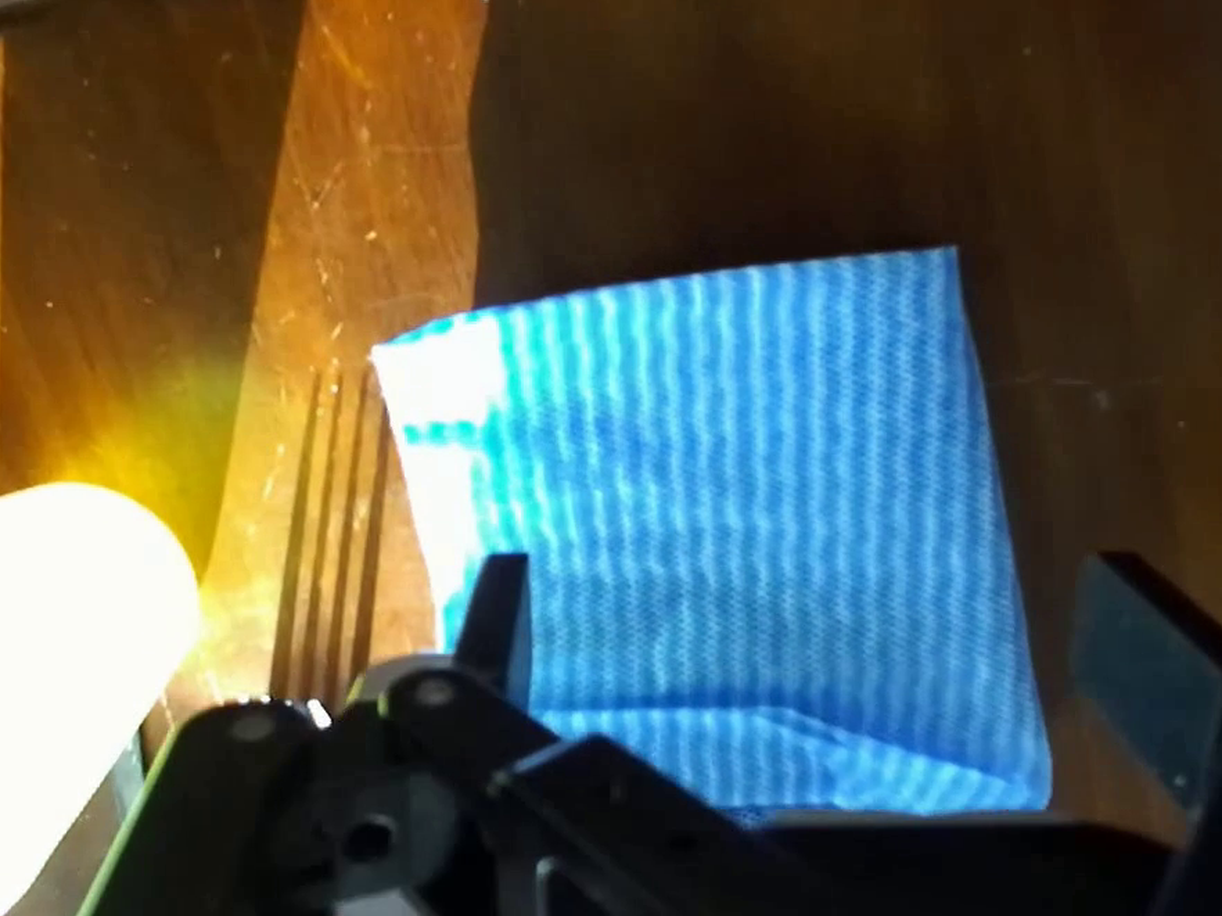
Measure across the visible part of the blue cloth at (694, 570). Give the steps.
Actual size ≈ 13.8 cm
Endpoints: (440, 616), (1006, 515)
Size in the image = √((1006 − 440)² + (616 − 515)²) = 575 px
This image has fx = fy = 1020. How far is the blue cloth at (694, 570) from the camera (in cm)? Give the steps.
Distance = focal length × actual size ÷ size in the image = 1020 × 13.8 ÷ 575 = 24.5 cm
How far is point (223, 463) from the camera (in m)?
0.255
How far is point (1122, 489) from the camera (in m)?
0.242
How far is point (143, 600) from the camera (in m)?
0.241
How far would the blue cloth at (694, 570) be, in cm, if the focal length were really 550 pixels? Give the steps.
Distance = focal length × actual size ÷ size in the image = 550 × 13.8 ÷ 575 = 13.2 cm
